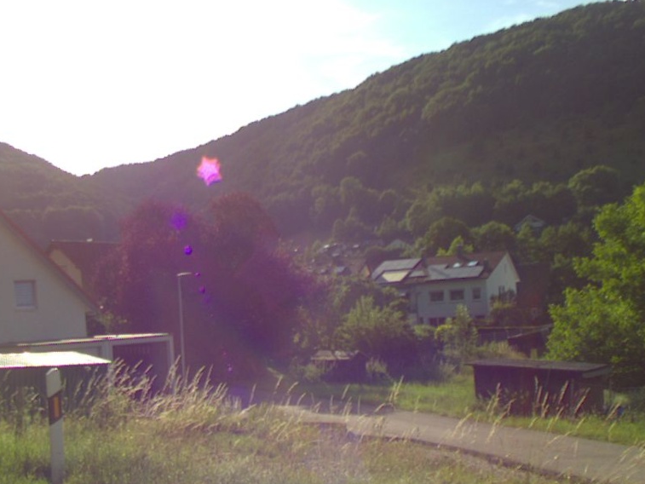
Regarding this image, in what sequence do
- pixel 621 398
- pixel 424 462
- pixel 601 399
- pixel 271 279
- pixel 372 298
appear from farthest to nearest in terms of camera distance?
pixel 372 298 → pixel 271 279 → pixel 621 398 → pixel 601 399 → pixel 424 462

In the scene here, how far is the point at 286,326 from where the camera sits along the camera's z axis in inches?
1622

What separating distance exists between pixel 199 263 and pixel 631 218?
20.0 metres

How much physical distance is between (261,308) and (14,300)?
11951 millimetres

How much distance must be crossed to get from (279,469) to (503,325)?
6805cm

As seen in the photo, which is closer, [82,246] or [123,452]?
[123,452]

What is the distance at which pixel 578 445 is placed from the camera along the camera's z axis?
57.3ft

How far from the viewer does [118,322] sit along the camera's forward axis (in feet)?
163

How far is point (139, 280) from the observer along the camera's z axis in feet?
166

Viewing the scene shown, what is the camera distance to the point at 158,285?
44.8 meters

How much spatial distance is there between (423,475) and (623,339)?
22.1 metres

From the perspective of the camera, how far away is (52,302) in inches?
1479

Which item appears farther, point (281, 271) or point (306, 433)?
point (281, 271)

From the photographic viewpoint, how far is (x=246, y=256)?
4428cm

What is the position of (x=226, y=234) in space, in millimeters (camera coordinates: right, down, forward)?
(-5064, -363, 43999)

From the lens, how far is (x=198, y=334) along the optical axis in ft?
137

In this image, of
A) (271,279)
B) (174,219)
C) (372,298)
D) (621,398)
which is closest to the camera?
(621,398)

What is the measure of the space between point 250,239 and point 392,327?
13.2m

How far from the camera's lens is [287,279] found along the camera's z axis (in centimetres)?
4392

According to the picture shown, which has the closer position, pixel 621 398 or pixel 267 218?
pixel 621 398

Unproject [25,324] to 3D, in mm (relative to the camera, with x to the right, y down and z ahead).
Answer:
(-13374, 3543, 36782)

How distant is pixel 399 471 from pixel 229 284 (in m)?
28.9

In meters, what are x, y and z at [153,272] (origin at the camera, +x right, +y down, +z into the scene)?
(-9.08, 1.54, 44.88)
